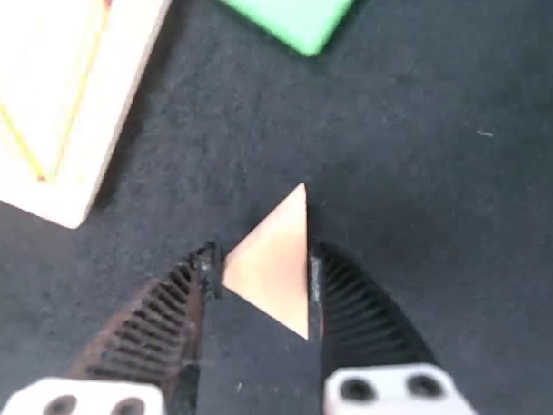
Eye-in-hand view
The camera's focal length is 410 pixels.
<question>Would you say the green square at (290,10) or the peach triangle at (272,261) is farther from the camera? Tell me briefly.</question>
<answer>That's the peach triangle.</answer>
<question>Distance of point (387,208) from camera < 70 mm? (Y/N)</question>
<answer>N</answer>
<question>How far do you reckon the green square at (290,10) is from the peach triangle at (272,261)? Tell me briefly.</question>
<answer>Around 69 mm, point to point.</answer>
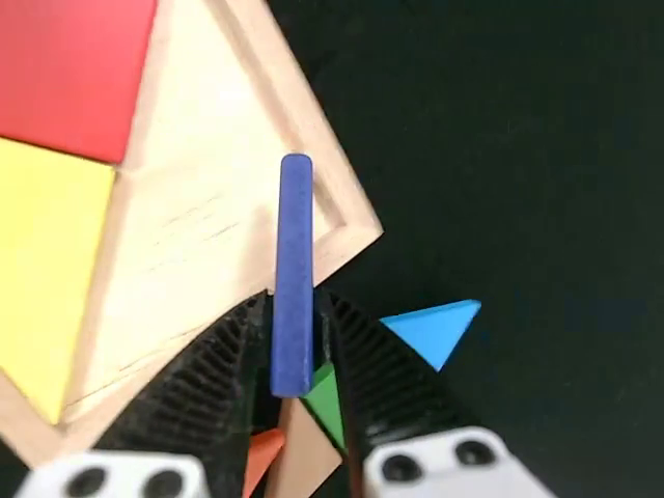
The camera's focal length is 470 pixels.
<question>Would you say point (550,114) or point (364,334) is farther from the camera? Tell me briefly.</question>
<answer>That's point (550,114).</answer>
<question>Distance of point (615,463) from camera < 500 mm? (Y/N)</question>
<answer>Y</answer>
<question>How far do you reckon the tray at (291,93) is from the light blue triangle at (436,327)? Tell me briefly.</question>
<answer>Around 102 mm, point to point.</answer>
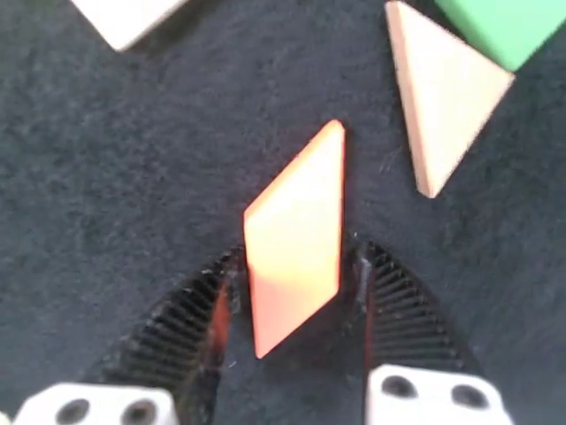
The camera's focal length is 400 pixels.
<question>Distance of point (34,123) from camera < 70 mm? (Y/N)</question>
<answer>N</answer>
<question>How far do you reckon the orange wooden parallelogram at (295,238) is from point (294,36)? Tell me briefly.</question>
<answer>Around 51 mm, point to point.</answer>
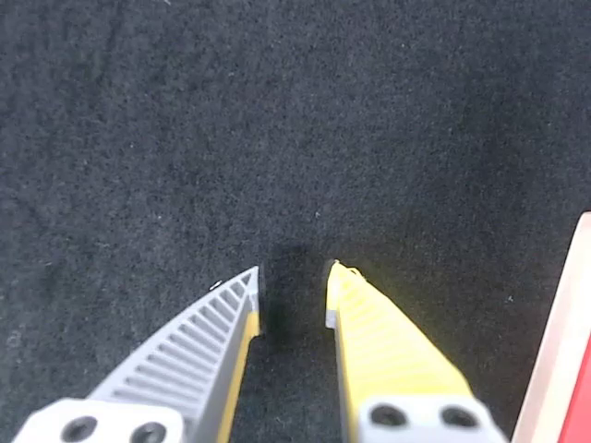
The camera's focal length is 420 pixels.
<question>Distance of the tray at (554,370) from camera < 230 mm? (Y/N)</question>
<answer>Y</answer>
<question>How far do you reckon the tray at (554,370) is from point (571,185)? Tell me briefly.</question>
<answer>Around 65 mm, point to point.</answer>
